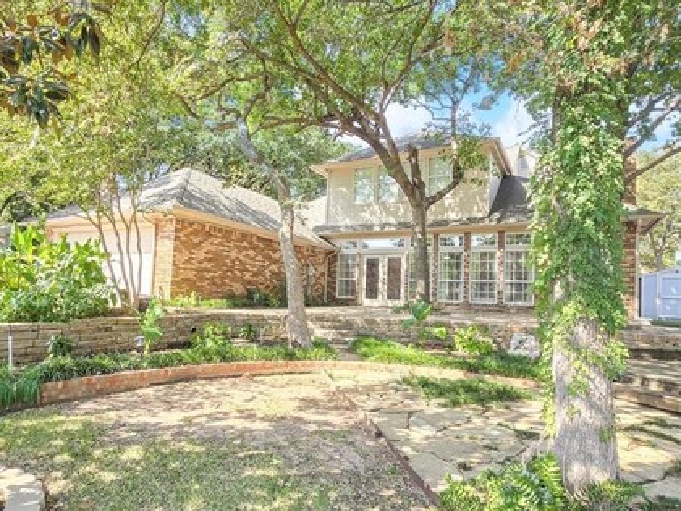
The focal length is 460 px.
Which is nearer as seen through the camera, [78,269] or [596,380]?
[596,380]

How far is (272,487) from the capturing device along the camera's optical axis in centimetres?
327

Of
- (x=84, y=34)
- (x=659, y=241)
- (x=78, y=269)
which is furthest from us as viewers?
(x=659, y=241)

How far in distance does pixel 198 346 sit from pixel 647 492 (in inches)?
243

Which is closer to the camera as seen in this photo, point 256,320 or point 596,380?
point 596,380

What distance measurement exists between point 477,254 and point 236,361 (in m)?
10.5

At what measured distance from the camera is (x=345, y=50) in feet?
30.1

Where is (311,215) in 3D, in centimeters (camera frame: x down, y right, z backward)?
(-171, -139, -2042)

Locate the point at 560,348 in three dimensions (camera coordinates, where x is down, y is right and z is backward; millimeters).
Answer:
(579, 1332, -2871)

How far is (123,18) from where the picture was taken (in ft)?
18.7

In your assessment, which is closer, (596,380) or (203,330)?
(596,380)

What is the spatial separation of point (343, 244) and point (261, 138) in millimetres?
5116

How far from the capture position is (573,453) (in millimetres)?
2839

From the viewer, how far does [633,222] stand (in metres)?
13.1

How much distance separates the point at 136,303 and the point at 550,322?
9073mm

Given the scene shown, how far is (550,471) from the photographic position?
2.82m

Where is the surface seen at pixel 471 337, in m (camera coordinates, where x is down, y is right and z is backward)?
(1.57, 2.44, -8.77)

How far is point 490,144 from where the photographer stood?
14827 mm

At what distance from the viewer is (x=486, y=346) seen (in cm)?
855

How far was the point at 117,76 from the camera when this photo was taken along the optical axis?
705cm

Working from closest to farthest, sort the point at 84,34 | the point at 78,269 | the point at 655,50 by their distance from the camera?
the point at 84,34 → the point at 655,50 → the point at 78,269

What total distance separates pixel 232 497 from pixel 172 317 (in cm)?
545

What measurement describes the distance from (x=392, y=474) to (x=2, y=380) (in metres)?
4.45
